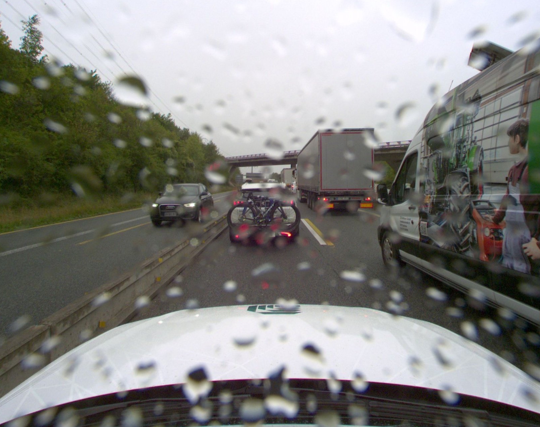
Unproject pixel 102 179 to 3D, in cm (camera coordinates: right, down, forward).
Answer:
(-1258, -259, 2416)

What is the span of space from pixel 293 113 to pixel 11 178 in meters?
14.9

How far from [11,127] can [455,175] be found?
25.1 m

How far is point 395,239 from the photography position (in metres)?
5.45

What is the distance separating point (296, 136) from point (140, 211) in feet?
34.9

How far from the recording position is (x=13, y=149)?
16.0 meters

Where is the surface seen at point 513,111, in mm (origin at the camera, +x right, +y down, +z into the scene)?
(2059, -858, 2667)

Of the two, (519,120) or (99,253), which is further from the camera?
(99,253)

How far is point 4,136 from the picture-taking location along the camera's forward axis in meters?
16.3

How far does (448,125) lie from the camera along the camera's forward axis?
12.2ft

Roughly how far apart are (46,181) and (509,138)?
2179cm

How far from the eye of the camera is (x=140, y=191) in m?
31.7

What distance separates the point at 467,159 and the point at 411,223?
1.63m

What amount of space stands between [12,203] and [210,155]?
2325 inches

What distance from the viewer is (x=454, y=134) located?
3531 mm

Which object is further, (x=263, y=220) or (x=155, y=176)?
(x=155, y=176)

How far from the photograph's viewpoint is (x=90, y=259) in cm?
676

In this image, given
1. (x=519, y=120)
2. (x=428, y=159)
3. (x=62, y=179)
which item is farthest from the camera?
(x=62, y=179)

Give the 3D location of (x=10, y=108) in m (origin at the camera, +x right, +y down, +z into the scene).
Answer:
(-15.72, -6.30, 19.05)

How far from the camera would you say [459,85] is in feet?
11.5

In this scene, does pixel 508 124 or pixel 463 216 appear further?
pixel 463 216

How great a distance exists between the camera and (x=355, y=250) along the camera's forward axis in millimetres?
7392

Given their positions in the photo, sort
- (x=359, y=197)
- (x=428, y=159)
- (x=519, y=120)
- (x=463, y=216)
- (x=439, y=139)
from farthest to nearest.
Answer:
(x=359, y=197)
(x=428, y=159)
(x=439, y=139)
(x=463, y=216)
(x=519, y=120)
